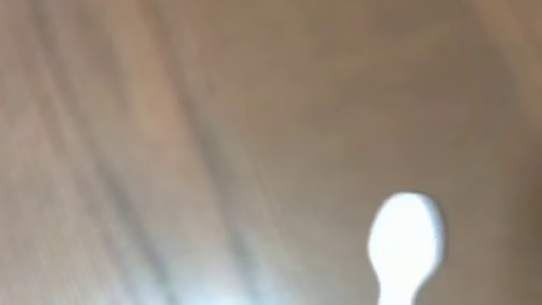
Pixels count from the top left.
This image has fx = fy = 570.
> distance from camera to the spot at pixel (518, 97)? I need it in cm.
31.4 cm
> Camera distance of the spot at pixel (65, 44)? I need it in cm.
38.1 cm
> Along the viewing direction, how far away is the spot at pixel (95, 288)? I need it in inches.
13.8 in
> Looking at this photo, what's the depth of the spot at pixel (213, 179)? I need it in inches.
13.6 in
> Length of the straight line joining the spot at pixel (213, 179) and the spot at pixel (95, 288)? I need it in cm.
9.7 cm
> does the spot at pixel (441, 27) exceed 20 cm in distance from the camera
Yep
